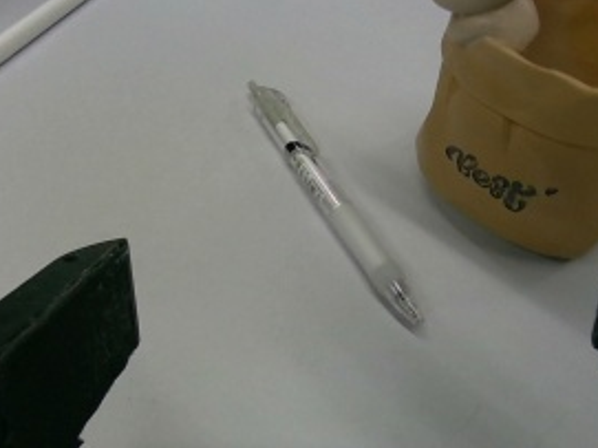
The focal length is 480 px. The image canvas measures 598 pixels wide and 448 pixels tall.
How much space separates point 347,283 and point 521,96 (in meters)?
0.088

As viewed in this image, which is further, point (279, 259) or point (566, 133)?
point (279, 259)

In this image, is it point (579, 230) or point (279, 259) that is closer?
point (579, 230)

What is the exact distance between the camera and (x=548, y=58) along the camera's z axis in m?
0.177

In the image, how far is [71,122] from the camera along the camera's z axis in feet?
0.854

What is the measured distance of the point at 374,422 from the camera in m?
0.150

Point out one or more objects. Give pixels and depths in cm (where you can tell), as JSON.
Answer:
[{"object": "tan pot", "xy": [581, 111], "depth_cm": 11.7}, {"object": "clear pen", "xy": [334, 199]}]

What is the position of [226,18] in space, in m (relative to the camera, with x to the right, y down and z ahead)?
(-0.044, -0.126, 0.295)

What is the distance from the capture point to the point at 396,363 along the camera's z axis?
0.159 metres

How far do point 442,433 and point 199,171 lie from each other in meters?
0.149

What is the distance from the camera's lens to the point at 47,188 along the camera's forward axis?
9.19 inches

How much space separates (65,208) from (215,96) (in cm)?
9.2

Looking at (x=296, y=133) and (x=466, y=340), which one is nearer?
(x=466, y=340)

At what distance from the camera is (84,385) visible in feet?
0.247

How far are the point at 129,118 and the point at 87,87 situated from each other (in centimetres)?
4.5

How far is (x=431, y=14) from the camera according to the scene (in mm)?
265

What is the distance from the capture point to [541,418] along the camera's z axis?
14.2 cm

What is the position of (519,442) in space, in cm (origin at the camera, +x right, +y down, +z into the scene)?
(6.6, 6.5, 13.9)
